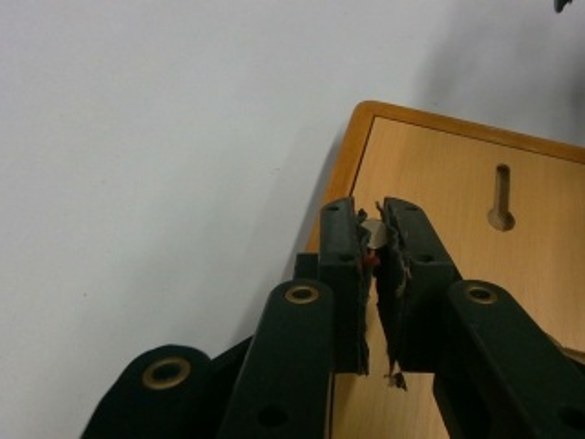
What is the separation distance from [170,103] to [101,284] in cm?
9.3

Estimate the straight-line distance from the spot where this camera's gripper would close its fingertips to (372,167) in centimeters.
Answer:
4.4

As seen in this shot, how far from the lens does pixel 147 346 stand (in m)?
0.140

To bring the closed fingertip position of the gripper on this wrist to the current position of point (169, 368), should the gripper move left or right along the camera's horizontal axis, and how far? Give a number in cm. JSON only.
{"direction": "left", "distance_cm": 3.8}

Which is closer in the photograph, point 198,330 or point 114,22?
point 198,330

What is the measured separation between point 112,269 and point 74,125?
0.081m

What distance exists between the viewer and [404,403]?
10.1cm

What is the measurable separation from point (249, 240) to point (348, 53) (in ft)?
0.393

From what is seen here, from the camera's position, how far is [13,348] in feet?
0.468

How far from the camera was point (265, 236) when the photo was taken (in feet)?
0.518

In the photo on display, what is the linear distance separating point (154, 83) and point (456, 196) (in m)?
0.156

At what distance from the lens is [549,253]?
4.87 inches

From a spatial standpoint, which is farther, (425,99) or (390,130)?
(425,99)

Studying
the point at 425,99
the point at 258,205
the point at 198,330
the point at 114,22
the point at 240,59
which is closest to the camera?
the point at 198,330

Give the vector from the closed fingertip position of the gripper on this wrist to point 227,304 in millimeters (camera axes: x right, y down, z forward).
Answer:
(-44, 23, 33)

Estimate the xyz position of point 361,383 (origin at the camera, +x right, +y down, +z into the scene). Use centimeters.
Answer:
(1.8, 4.2, 10.1)

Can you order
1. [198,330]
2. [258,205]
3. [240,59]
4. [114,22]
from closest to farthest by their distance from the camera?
[198,330], [258,205], [240,59], [114,22]

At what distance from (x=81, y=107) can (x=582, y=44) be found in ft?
0.878

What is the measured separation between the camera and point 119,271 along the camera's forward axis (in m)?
0.154

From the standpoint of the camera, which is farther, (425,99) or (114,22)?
(114,22)

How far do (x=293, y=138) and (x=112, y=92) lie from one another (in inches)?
3.73

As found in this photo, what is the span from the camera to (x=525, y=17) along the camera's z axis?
22.1cm

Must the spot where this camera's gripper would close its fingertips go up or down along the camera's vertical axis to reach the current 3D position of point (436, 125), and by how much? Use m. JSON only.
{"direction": "up", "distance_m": 0.045}

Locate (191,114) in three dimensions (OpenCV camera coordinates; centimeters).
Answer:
(-4.8, -5.0, 19.4)

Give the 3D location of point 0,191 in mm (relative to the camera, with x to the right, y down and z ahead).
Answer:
(-121, -12, 177)

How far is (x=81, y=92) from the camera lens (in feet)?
0.672

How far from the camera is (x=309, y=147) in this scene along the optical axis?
180 mm
